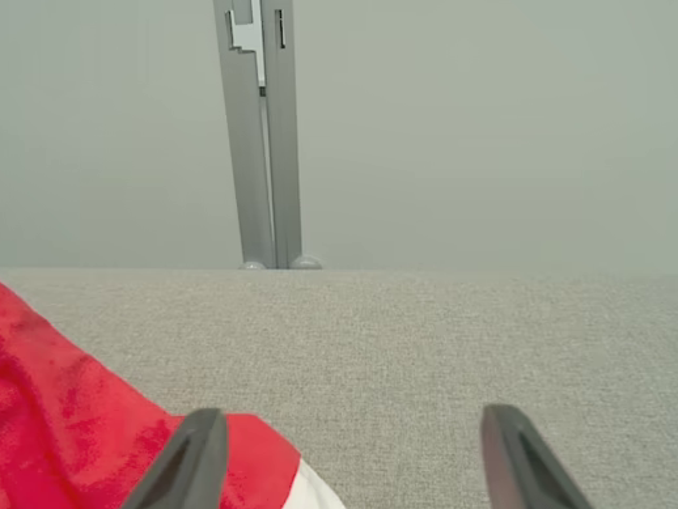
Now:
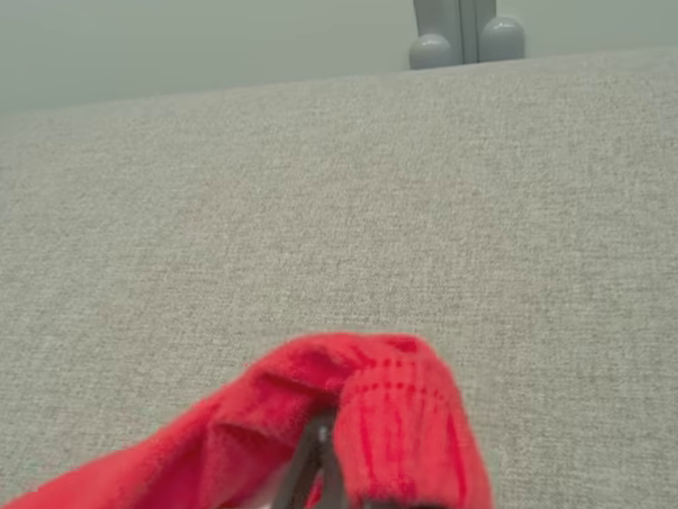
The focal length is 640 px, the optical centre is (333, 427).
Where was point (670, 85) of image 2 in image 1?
[385, 285]
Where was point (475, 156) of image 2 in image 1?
[262, 312]
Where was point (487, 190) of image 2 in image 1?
[268, 329]
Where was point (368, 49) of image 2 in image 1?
[202, 268]
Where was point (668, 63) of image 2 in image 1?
[386, 274]
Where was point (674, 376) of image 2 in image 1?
[370, 421]
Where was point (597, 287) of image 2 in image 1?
[330, 378]
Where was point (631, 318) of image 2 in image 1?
[348, 394]
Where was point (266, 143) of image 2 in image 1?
[116, 295]
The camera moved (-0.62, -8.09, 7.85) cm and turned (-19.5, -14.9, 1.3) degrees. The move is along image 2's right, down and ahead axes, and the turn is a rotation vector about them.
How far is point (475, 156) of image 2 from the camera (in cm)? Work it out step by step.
Match in image 1: (262, 312)
Lens distortion: small
With the camera's turn undone = (262, 312) rotated by (19.5, 14.9, -1.3) degrees = (427, 60)
Shift in y = 60 - 156 = -96 px
Pixels from centre = 60 - 427 = -367 px
Depth = (focal length · move down - pixels from centre · move ahead) / shift = (640 · (-8.09) - (-367) · 7.85) / (-96) = (-5177.6 - (-2880.95)) / (-96) = -2296.65 / (-96) = 23.9 cm
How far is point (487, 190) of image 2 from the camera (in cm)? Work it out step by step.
Match in image 1: (268, 329)
Lens distortion: small
With the camera's turn undone = (268, 329) rotated by (19.5, 14.9, -1.3) degrees = (434, 81)
Shift in y = 81 - 190 = -109 px
Pixels from centre = 81 - 427 = -346 px
Depth = (focal length · move down - pixels from centre · move ahead) / shift = (640 · (-8.09) - (-346) · 7.85) / (-109) = (-5177.6 - (-2716.1)) / (-109) = -2461.5 / (-109) = 22.6 cm
